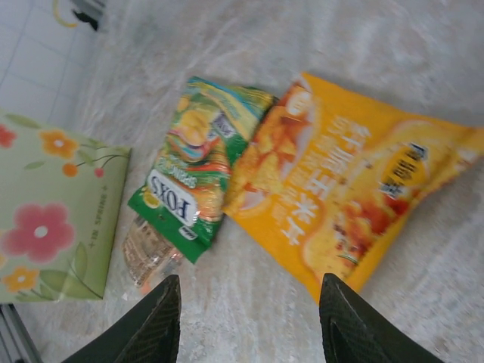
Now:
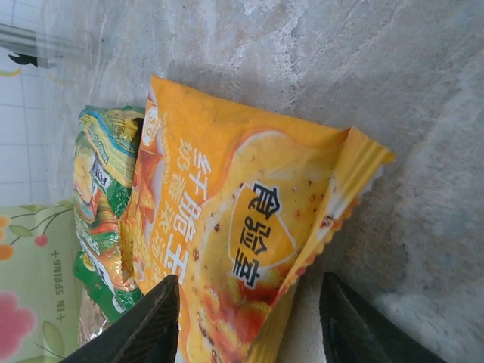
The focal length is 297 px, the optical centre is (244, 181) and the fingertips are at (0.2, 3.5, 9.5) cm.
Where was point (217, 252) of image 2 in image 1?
[366, 179]
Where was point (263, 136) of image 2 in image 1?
[420, 122]
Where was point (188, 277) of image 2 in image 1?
[331, 195]
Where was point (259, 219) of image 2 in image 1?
[411, 162]
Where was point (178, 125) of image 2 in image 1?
[334, 107]
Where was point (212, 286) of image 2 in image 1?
[356, 199]
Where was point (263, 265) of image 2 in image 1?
[406, 186]
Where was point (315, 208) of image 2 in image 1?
[445, 161]
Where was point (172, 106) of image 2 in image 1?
[328, 95]
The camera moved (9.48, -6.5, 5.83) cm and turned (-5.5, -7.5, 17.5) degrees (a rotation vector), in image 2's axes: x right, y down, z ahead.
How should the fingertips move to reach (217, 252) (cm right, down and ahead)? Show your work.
Match in image 1: (366, 179)
Lens distortion: small
With the camera's turn undone = (366, 179) rotated by (5.5, 7.5, -17.5) degrees = (404, 104)
Shift in x = 404 - 217 = 187 px
Pixels from centre = 404 - 244 = 160 px
Depth = (focal length * move right - pixels from centre * move ahead) / shift = (297 * 9.48 - 160 * 5.83) / 187 = (2815.56 - 932.8) / 187 = 1882.76 / 187 = 10.1 cm
Right of the camera = (x - centre x) * depth / focal length = (217 - 244) * 10.1 / 297 = -0.9 cm
Down from the camera = (y - centre y) * depth / focal length = (252 - 181) * 10.1 / 297 = 2.4 cm
Offset = (right, down, depth) - fingertips = (-0.9, 2.4, 10.1) - (0.2, 3.5, 9.5) = (-1.1, -1.1, 0.6) cm
Would closing now pinch that exact spot? maybe
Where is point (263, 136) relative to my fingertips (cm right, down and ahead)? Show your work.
Match in image 1: (420, 122)
Lens distortion: small
With the camera's turn undone = (420, 122) rotated by (5.5, 7.5, -17.5) degrees = (449, 22)
Shift in x = 449 - 263 = 186 px
Pixels from centre = 449 - 244 = 205 px
Depth = (focal length * move right - pixels from centre * move ahead) / shift = (297 * 9.48 - 205 * 5.83) / 186 = (2815.56 - 1195.15) / 186 = 1620.41 / 186 = 8.7 cm
Right of the camera = (x - centre x) * depth / focal length = (263 - 244) * 8.7 / 297 = 0.6 cm
Down from the camera = (y - centre y) * depth / focal length = (136 - 181) * 8.7 / 297 = -1.3 cm
Offset = (right, down, depth) - fingertips = (0.6, -1.3, 8.7) - (0.2, 3.5, 9.5) = (0.4, -4.8, -0.8) cm
Would closing now pinch that exact spot? no
